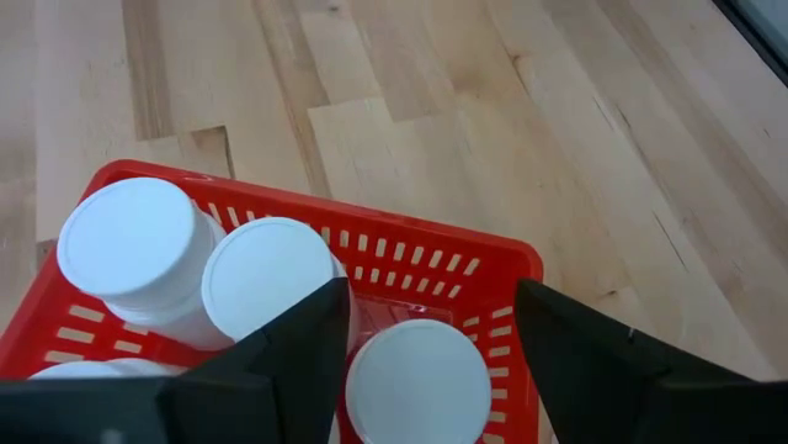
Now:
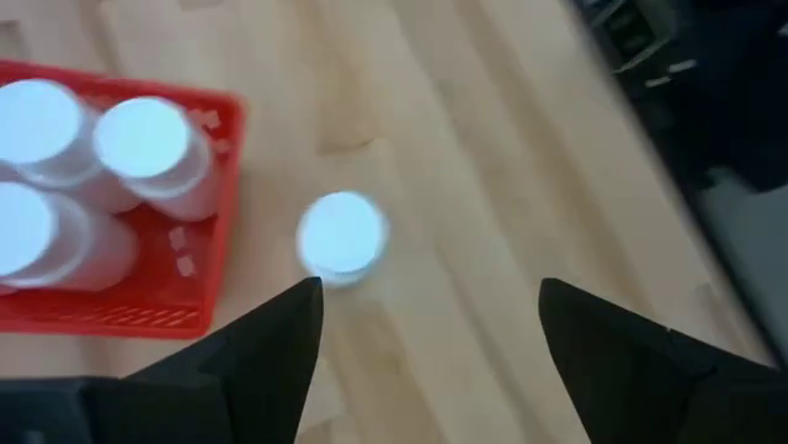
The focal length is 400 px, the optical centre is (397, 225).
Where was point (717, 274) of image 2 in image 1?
out of view
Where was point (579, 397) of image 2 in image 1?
on the gripper
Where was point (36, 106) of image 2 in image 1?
[310, 257]
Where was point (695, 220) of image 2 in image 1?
out of view
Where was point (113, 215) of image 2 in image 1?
hidden
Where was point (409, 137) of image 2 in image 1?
[666, 286]
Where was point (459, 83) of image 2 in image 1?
[716, 217]
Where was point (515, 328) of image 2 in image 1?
out of view
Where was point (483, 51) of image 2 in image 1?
[736, 179]
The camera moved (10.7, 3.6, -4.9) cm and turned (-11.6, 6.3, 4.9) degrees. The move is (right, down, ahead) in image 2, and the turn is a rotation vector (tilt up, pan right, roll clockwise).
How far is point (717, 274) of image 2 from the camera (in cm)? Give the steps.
Same point in image 1: out of view, so can't triangulate
Depth by eye ≈ 28.9 cm
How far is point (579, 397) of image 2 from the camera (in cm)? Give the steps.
Same point in image 1: it moves with the camera, so can't triangulate
Depth by eye ≈ 8.7 cm
